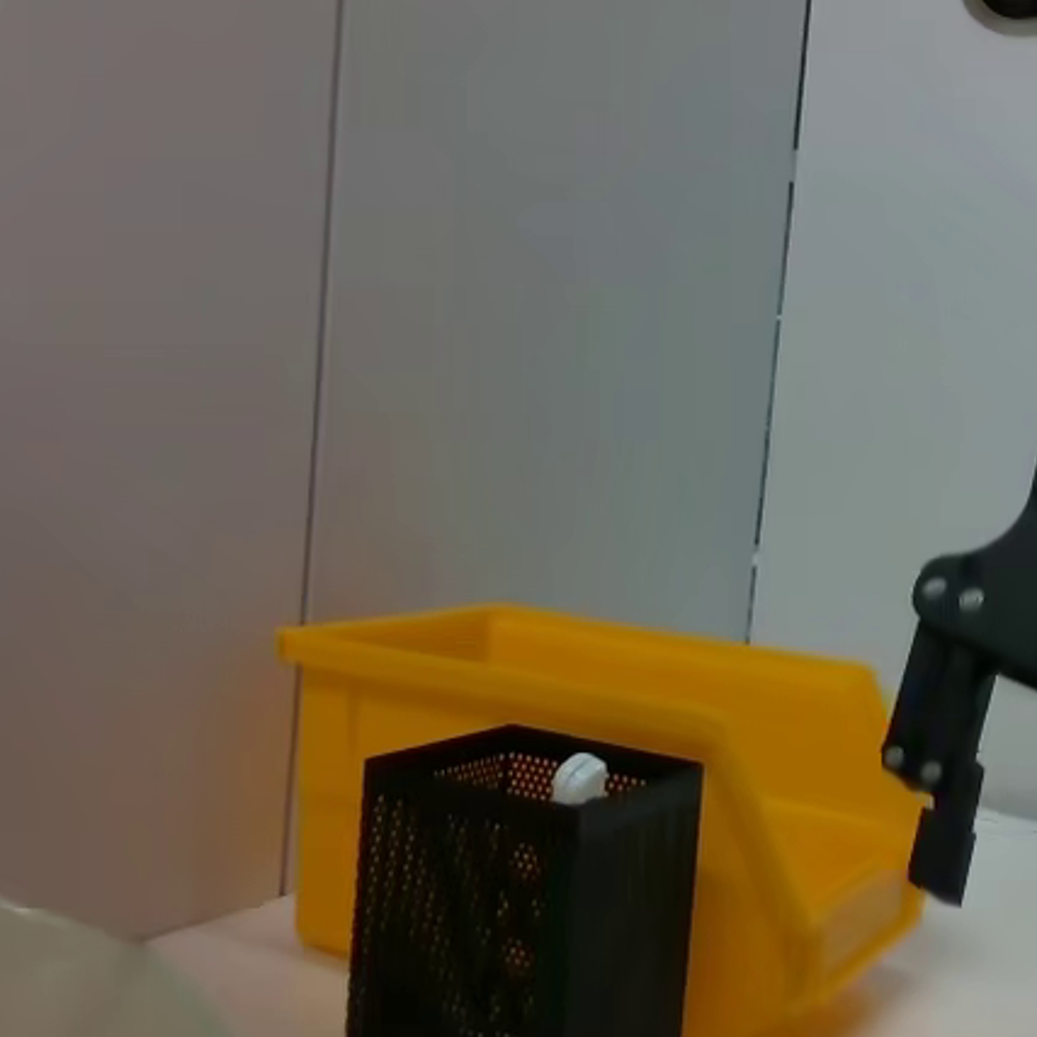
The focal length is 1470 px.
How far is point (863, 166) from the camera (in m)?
0.921
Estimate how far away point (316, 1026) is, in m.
0.494
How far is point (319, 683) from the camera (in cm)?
53.7
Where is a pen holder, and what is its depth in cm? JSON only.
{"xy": [520, 936], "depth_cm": 38.7}
